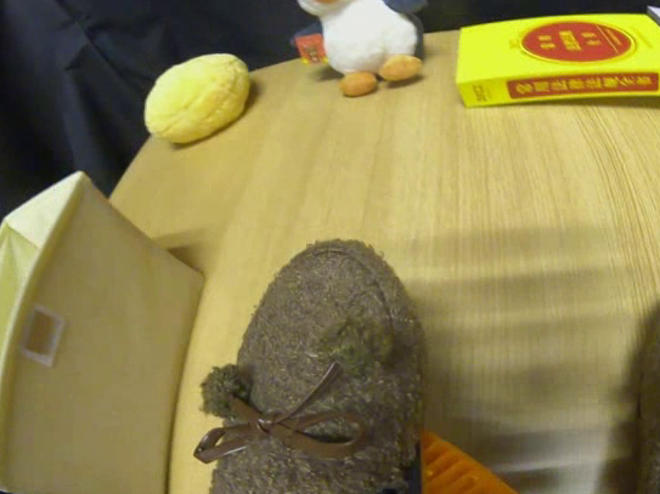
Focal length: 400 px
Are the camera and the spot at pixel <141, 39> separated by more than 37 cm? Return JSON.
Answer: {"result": true}
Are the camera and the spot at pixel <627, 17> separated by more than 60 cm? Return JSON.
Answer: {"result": false}
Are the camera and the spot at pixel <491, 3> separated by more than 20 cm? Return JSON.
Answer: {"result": true}
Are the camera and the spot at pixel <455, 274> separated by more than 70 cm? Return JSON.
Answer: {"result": false}
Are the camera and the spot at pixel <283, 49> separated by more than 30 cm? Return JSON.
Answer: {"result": true}
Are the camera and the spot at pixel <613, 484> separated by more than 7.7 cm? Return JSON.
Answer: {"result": true}
